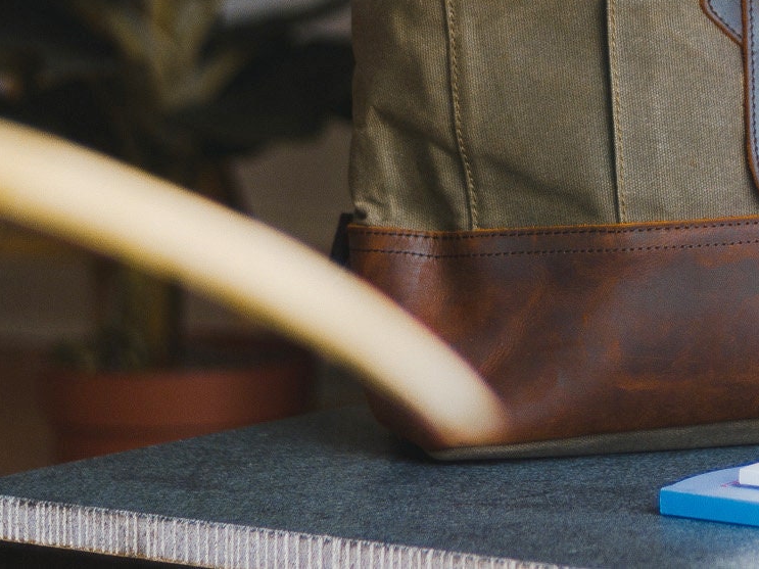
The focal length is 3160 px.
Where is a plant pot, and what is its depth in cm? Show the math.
Location: (176, 398)
Edges: (50, 419), (312, 373)
Size in the image = √((312 − 50)² + (419 − 373)²) = 266 px
True size ≈ 20.4 cm
Depth = focal length × true size / size in the image = 3160 × 20.4 / 266 = 242.3 cm
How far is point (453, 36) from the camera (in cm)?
145.6
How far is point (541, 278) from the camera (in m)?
1.435
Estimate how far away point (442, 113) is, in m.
1.459
